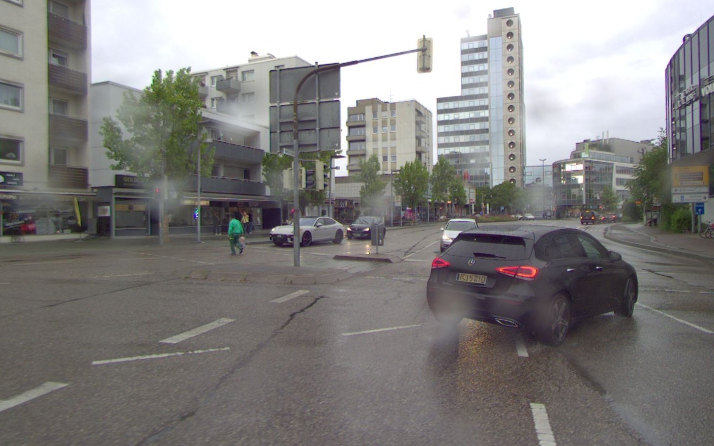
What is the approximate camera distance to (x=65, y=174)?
28.3 m

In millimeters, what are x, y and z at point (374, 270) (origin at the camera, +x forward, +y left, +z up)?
(12696, -465, -1193)

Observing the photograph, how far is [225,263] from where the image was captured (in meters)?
12.3

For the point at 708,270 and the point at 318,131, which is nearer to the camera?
the point at 318,131

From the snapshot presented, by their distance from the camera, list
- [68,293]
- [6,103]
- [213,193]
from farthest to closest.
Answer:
[213,193], [6,103], [68,293]

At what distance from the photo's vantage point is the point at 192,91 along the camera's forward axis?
26.4m

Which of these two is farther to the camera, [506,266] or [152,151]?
[152,151]

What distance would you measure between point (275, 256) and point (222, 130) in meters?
27.6

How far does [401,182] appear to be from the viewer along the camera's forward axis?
66953 millimetres

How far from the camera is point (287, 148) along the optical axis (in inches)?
538

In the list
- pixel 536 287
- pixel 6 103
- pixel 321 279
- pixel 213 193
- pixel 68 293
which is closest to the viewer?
pixel 536 287

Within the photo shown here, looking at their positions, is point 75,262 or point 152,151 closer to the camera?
point 75,262

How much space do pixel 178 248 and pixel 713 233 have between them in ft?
102

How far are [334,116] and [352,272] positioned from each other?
460cm

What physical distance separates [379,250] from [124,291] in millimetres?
9714

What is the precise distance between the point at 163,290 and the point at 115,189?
77.8 feet

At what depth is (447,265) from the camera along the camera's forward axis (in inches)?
229

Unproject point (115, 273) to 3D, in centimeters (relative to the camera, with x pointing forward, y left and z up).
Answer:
(1088, 535, -108)

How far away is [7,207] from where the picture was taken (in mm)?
29315

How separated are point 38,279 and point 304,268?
5501 mm

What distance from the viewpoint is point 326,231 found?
25715 mm

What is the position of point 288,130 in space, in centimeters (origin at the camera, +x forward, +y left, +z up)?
(1439, 204, 266)

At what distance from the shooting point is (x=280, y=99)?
14.5 m
